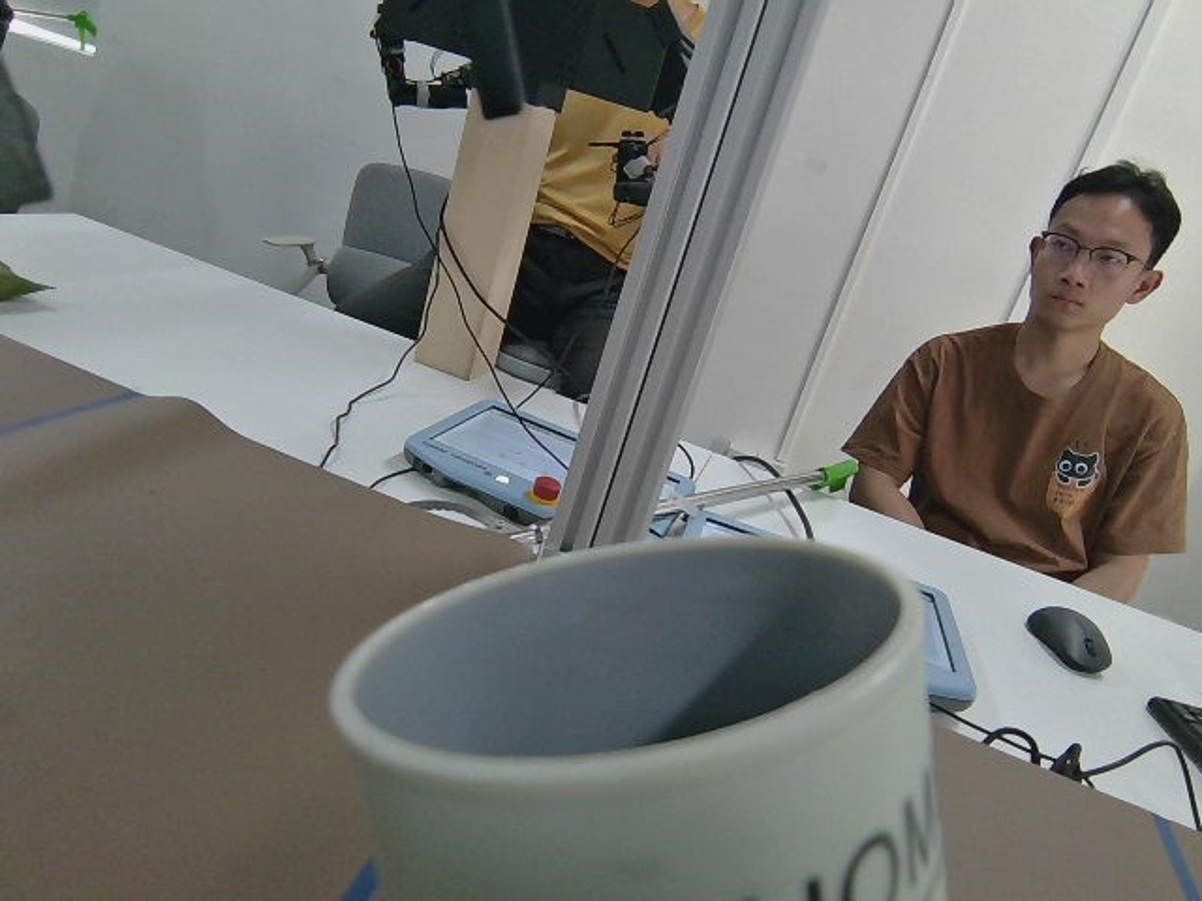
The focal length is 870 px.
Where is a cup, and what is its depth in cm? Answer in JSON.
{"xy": [673, 721], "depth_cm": 16.3}
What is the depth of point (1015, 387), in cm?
148.3
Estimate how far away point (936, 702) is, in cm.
77.8
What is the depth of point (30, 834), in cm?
32.8
